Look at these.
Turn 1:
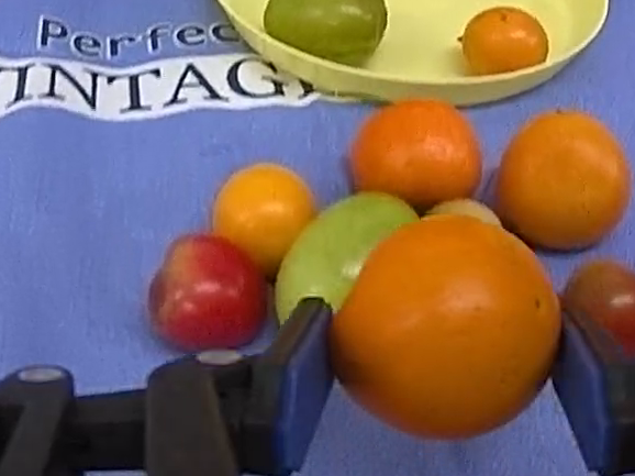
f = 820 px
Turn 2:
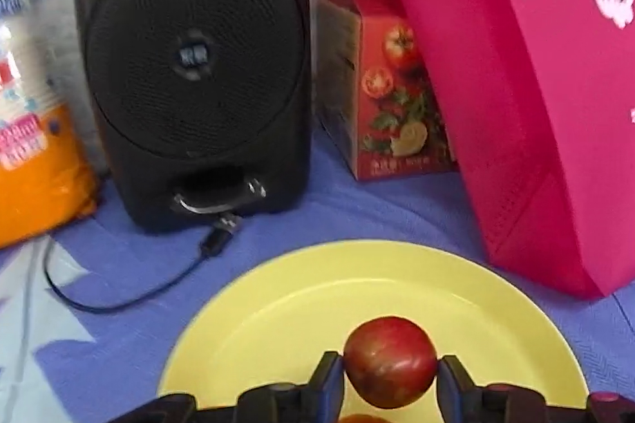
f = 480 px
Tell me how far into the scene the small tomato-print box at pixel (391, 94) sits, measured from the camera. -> 29 centimetres
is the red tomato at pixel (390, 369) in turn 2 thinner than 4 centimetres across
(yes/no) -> yes
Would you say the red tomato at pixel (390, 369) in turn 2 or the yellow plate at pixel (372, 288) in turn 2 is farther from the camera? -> the yellow plate
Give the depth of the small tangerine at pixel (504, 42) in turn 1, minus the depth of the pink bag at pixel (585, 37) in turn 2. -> 9 centimetres
